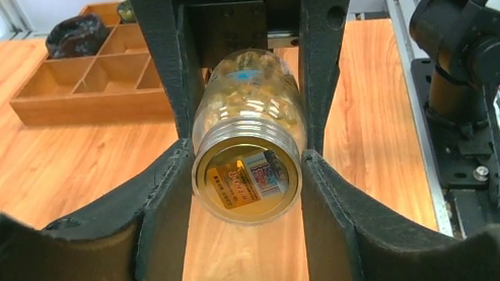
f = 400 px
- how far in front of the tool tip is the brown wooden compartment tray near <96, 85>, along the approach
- 28.3 cm
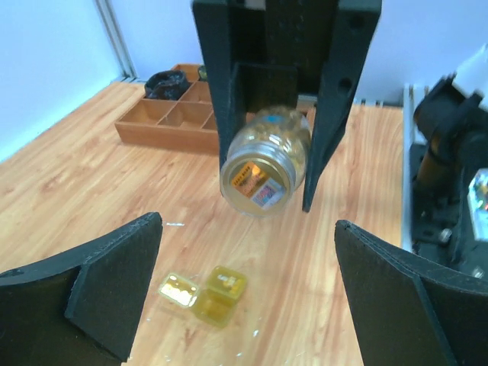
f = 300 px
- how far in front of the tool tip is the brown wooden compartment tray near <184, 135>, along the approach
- 31.0 cm
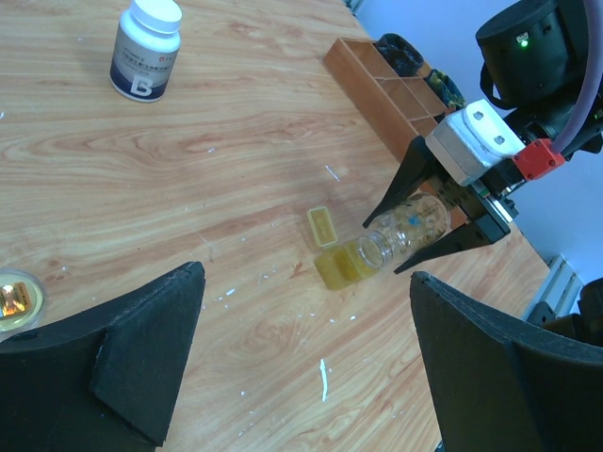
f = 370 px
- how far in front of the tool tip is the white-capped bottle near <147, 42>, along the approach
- 23.2 cm
